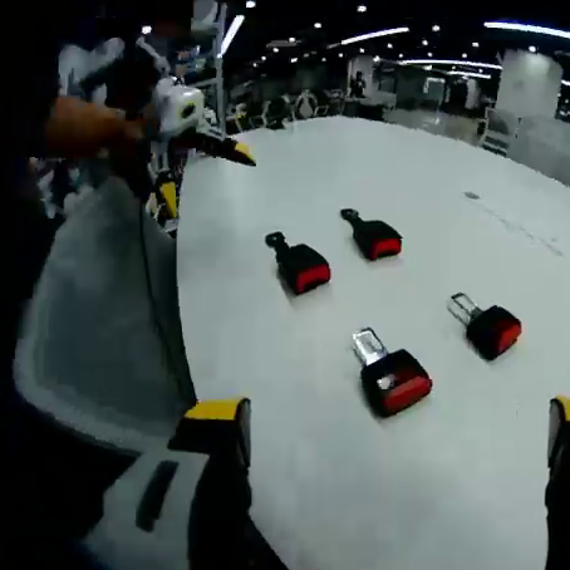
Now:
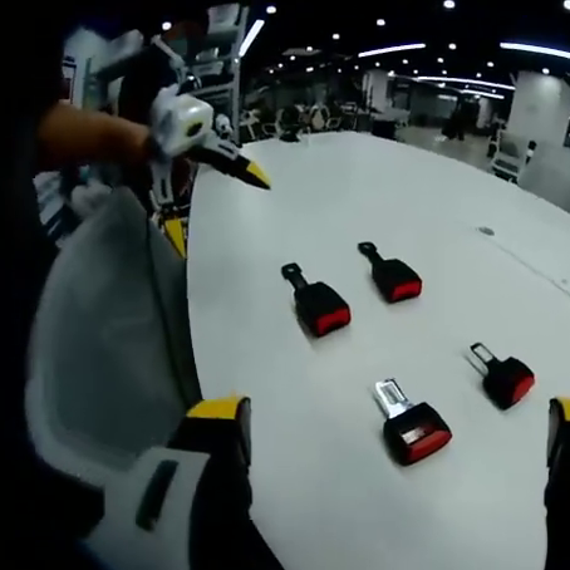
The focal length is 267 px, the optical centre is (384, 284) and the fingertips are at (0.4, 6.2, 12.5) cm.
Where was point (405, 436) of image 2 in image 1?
[381, 382]
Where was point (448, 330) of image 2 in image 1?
[430, 283]
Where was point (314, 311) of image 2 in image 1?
[294, 270]
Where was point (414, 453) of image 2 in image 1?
[392, 401]
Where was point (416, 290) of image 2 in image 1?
[396, 247]
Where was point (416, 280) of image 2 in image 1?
[396, 237]
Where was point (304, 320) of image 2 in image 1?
[285, 280]
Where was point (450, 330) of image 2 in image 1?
[432, 283]
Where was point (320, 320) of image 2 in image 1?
[300, 278]
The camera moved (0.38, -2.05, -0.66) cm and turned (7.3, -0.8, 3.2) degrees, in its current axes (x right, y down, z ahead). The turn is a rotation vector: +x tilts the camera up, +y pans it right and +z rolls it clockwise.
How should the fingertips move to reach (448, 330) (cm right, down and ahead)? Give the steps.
Same point in image 1: (430, 283)
Lens distortion: too large to triangulate
Depth ≈ 33.0 cm
Right of the camera ≈ 8.2 cm
Down from the camera ≈ 5.9 cm
Offset = (right, down, depth) - fingertips = (8.2, 5.9, 33.0) - (0.4, 6.2, 12.5) = (7.8, -0.3, 20.5) cm
Is that point where the fingertips would close? no
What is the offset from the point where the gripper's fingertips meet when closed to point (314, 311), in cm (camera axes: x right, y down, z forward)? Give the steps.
Same point in image 1: (294, 270)
Lens distortion: too large to triangulate
Depth ≈ 28.9 cm
Right of the camera ≈ -7.8 cm
Down from the camera ≈ 3.0 cm
Offset = (right, down, depth) - fingertips = (-7.8, 3.0, 28.9) - (0.4, 6.2, 12.5) = (-8.2, -3.2, 16.4) cm
Is that point where the fingertips would close? no
